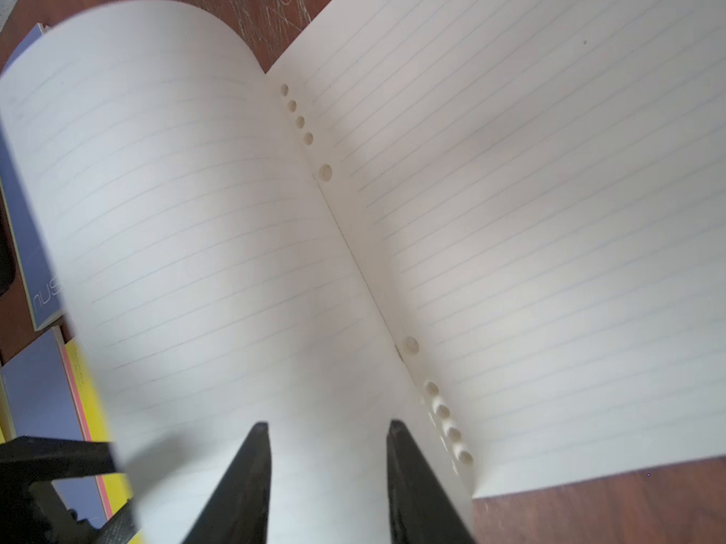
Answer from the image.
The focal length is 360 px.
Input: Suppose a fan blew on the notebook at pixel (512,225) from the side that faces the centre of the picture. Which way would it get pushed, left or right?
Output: right
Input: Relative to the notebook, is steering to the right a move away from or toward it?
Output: toward
